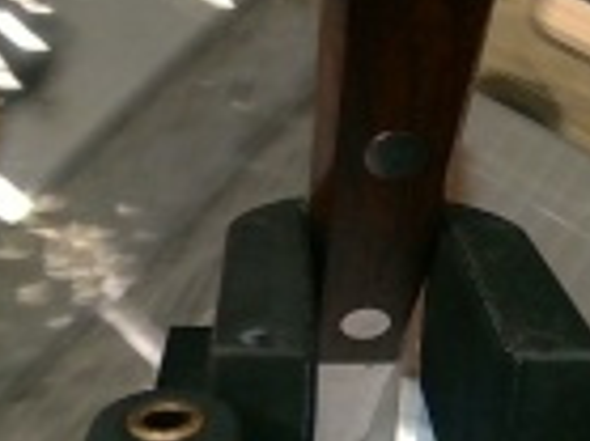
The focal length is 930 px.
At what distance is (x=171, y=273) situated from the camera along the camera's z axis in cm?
33.3

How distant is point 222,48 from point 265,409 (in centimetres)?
26.2

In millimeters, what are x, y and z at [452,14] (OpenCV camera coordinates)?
(12, -16, 73)

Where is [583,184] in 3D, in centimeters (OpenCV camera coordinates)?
(11.2, -1.4, 36.1)

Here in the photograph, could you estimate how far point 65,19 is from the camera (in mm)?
399

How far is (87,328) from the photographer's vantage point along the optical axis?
1.052ft

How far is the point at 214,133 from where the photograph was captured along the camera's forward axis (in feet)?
1.11

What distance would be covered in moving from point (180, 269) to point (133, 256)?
0.69 inches

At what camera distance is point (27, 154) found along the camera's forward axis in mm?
360

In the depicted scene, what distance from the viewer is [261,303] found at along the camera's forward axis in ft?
0.26

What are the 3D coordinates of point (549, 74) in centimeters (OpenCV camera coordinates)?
(10.1, -5.8, 36.8)

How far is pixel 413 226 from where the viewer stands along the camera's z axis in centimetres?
9.0

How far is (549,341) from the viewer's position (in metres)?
0.07

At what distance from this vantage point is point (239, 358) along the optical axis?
0.07 meters
